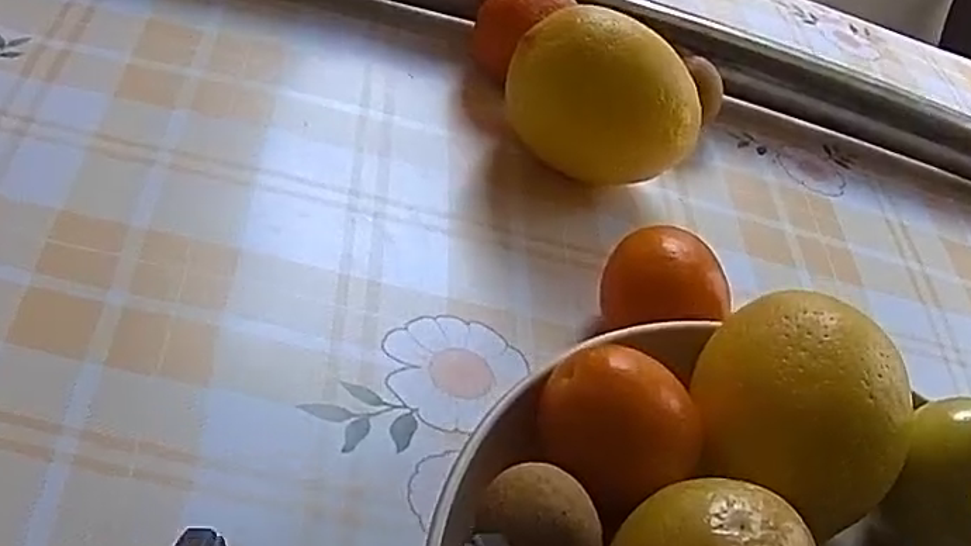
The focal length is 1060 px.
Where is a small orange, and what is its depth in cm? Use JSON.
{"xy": [666, 273], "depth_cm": 26.6}
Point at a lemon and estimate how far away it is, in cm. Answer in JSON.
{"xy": [604, 102], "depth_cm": 30.3}
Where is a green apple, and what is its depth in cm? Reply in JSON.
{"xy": [956, 514], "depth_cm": 21.6}
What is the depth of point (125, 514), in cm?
21.2
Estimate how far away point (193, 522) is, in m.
0.214
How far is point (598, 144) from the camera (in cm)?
30.9
